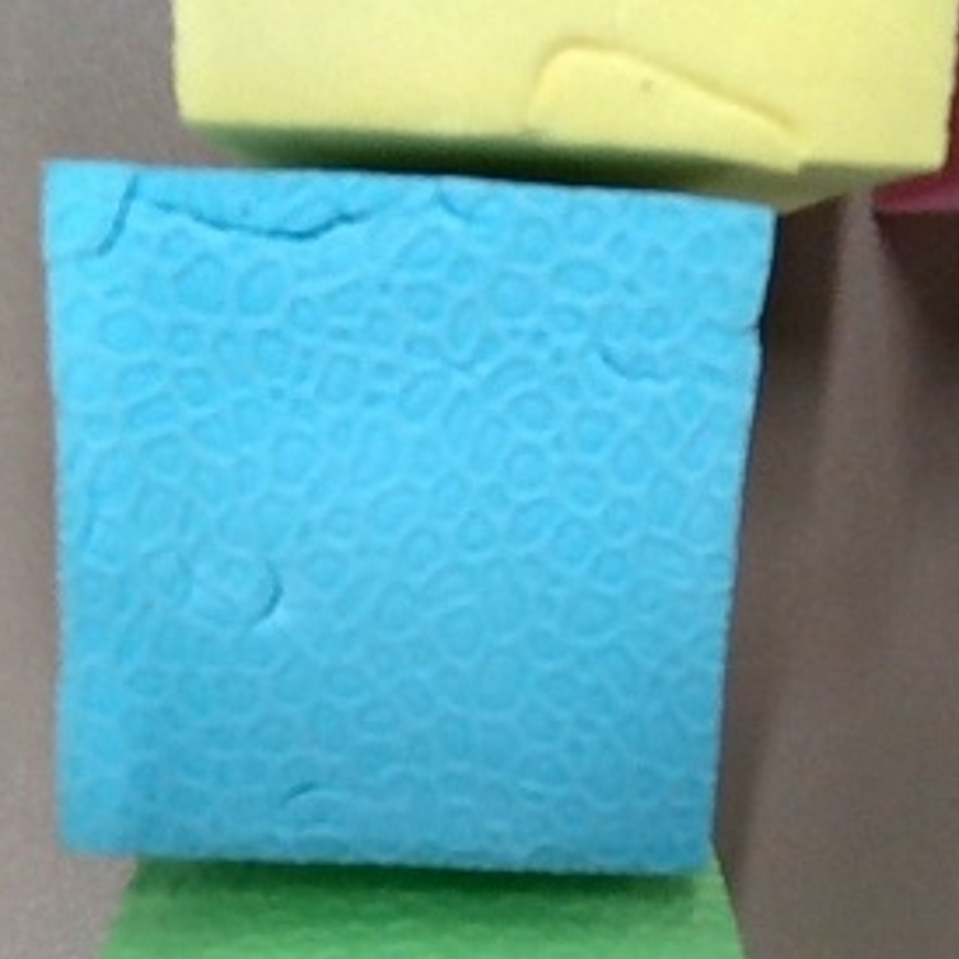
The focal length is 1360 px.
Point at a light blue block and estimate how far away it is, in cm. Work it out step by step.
Position in the image: (400, 435)
Edges: (381, 861), (409, 175)
Span in pixels = √((409 - 381)² + (861 - 175)²) = 687 px
Real span ≈ 5.8 cm
Distance from the camera = focal length × real span / span in pixels = 1360 × 5.8 / 687 = 11.5 cm
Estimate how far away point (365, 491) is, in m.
0.113
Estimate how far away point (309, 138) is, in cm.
11.1
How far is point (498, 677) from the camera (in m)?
0.117
